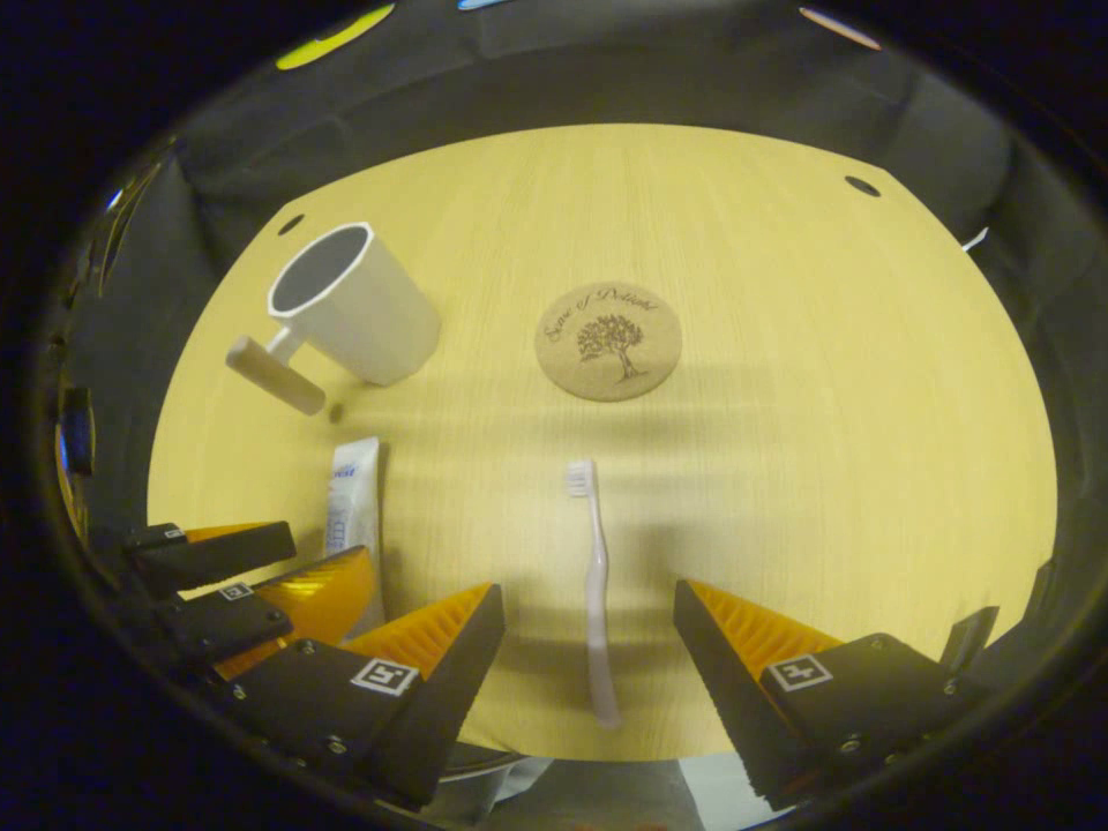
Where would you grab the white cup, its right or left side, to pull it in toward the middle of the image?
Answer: right
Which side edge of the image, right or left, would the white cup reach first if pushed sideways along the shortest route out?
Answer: left
